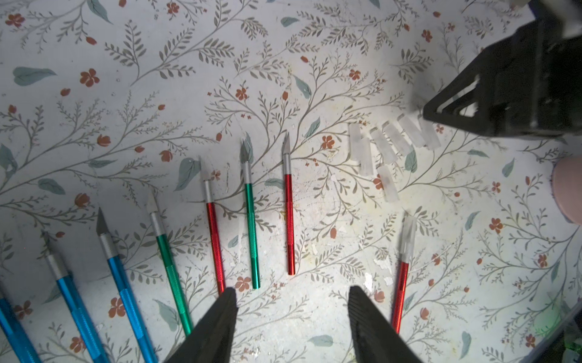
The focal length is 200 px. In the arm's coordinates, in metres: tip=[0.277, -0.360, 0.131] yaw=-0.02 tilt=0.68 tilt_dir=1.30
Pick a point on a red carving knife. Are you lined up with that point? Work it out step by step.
Red carving knife: pixel (285, 142)
Going straight down, the gripper lands at: (268, 256)
Error right in the image ≈ 0.016 m
Error up in the image ≈ 0.110 m
Image right, in the arm's axes = (cos(yaw), sin(yaw)) = (cos(-0.02), sin(-0.02)) = (1.000, -0.020)
Image up, in the arm's axes = (-sin(yaw), cos(yaw)) = (0.020, 1.000)
Move = error right × image right + error up × image up = 0.016 × (1.000, -0.020) + 0.110 × (0.020, 1.000) = (0.018, 0.110) m
New position = tip + move = (0.277, -0.360) + (0.018, 0.110) = (0.295, -0.250) m
Length of the move = √(0.018² + 0.110²) = 0.111 m
Lined up (within 0.02 m)? 0.111 ≥ 0.02, so no
